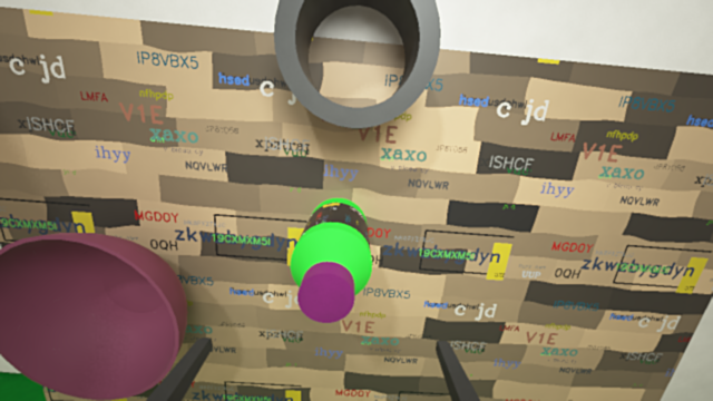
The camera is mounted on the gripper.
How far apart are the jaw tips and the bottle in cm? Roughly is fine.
5 cm
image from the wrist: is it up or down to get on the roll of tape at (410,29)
Up
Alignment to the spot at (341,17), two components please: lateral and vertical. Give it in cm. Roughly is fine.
0 cm right, 15 cm up
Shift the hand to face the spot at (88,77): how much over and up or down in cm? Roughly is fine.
20 cm left, 11 cm up
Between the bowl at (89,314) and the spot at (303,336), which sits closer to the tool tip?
The spot at (303,336)
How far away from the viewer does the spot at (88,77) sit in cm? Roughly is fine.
21 cm
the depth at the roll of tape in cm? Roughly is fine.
17 cm
